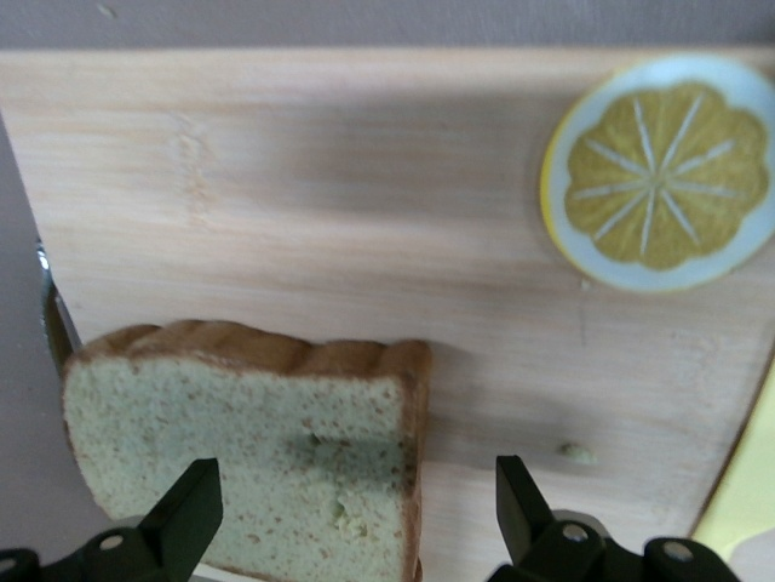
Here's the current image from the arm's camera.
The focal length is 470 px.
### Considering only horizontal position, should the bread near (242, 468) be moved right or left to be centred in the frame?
right

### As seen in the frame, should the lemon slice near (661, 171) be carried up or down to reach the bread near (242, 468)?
down

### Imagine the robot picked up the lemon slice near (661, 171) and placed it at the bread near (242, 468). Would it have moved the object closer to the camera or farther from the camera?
farther

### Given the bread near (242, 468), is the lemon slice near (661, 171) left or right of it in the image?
right

